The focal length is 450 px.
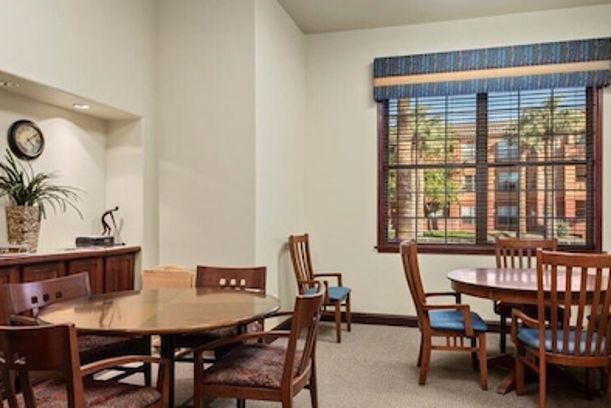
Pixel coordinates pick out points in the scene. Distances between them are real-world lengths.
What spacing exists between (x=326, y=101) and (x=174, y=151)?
1.93 m

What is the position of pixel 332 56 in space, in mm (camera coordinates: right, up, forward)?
(338, 1750, 5362)

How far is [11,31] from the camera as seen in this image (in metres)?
3.05

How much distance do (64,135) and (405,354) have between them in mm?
3538

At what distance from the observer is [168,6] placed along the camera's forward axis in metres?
4.45

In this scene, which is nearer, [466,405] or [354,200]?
[466,405]

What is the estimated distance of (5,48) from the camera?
3.00m

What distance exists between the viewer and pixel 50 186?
3.84m

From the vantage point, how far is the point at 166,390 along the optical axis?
77.4 inches

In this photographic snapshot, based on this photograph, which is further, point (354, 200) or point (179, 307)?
point (354, 200)

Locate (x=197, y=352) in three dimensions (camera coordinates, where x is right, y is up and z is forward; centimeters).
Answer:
(-49, -68, 206)

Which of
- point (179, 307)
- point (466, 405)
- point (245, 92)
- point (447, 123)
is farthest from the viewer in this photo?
point (447, 123)

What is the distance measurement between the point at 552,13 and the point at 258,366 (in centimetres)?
465

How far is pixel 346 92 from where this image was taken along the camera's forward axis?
5298 millimetres

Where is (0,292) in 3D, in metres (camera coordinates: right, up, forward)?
(-1.92, -0.56, 2.95)

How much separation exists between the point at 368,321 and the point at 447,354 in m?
1.34

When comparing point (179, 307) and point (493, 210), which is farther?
point (493, 210)

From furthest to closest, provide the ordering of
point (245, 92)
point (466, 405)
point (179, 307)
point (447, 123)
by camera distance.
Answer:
point (447, 123) → point (245, 92) → point (466, 405) → point (179, 307)

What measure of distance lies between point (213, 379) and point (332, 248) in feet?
10.8

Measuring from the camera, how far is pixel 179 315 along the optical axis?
218cm

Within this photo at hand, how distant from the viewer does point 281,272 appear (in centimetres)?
467

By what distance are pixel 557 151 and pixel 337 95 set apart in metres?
2.51

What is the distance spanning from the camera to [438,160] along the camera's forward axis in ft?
16.5
